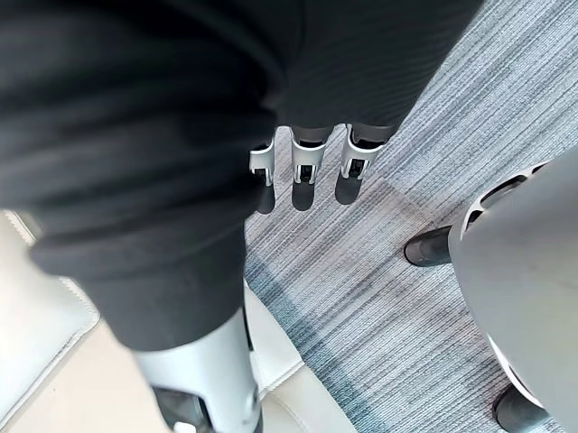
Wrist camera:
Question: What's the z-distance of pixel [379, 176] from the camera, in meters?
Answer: approx. 0.56 m

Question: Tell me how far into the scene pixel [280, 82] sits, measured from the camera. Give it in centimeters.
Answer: approx. 7 cm

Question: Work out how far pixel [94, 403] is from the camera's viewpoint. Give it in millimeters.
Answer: approx. 295 mm

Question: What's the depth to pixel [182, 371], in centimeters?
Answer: approx. 6 cm

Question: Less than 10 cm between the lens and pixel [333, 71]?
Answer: yes

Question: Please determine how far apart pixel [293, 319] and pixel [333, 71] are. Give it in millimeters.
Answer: approx. 590 mm

